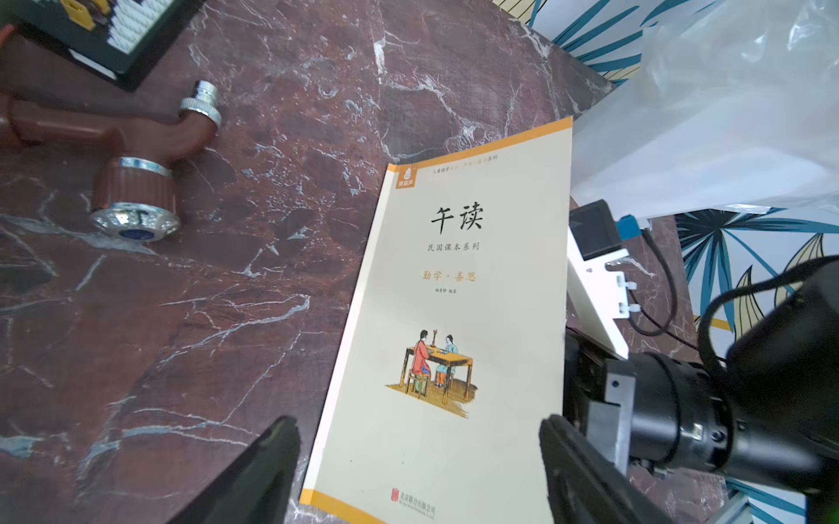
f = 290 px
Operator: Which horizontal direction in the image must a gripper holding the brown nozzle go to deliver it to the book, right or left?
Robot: right
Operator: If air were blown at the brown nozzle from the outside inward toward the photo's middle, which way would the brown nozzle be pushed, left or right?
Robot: right
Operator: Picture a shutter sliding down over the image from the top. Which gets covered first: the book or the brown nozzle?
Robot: the brown nozzle
